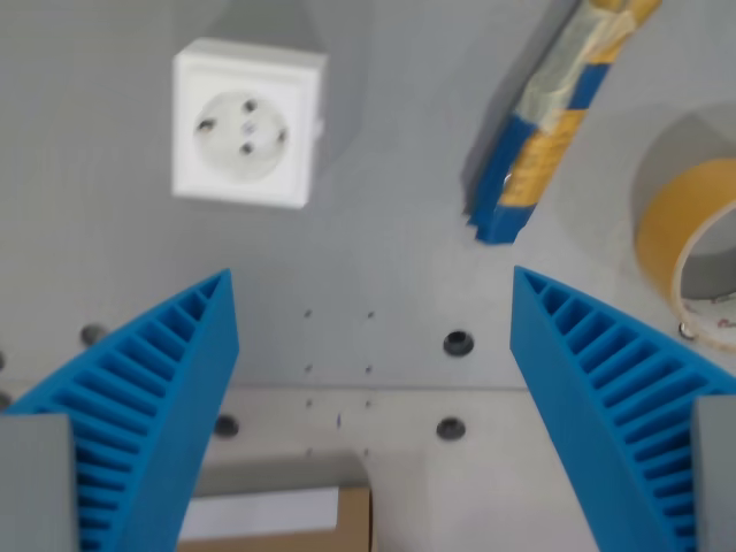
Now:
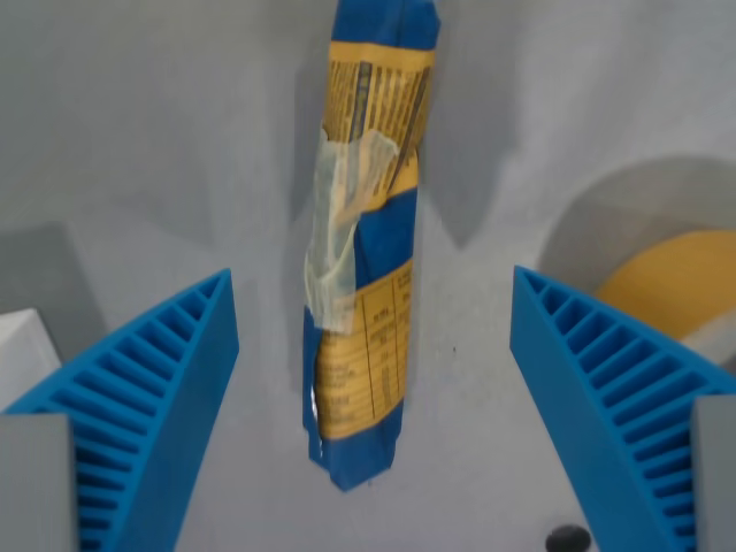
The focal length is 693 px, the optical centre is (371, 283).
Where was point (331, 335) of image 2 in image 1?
[538, 132]
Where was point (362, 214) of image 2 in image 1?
[587, 64]
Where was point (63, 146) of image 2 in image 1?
out of view
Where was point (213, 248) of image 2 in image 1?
[459, 57]
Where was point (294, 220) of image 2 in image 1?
[520, 58]
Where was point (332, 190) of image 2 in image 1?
[588, 38]
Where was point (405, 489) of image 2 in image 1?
[493, 274]
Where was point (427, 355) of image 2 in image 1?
[553, 185]
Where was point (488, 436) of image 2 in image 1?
[562, 255]
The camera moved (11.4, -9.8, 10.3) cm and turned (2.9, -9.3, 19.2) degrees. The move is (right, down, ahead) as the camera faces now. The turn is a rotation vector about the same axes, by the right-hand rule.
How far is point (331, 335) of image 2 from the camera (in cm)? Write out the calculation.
In image 1: (538, 132)
Lens distortion: small
Without the rotation = (538, 132) rotated by (-2.9, 9.3, -19.2) degrees = (601, 94)
Disparity in x = 601 - 331 = 270 px
Pixels from centre = 601 - 371 = 230 px
Depth = (focal length * move right - pixels from centre * move ahead) / disparity = (693 * 11.4 - 230 * 10.3) / 270 = (7900.2 - 2369) / 270 = 5531.2 / 270 = 20.5 cm
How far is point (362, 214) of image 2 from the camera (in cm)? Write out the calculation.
In image 1: (587, 64)
Lens distortion: small
Without the rotation = (587, 64) rotated by (-2.9, 9.3, -19.2) degrees = (627, 10)
Disparity in x = 627 - 362 = 265 px
Pixels from centre = 627 - 371 = 256 px
Depth = (focal length * move right - pixels from centre * move ahead) / disparity = (693 * 11.4 - 256 * 10.3) / 265 = (7900.2 - 2636.8) / 265 = 5263.4 / 265 = 19.9 cm
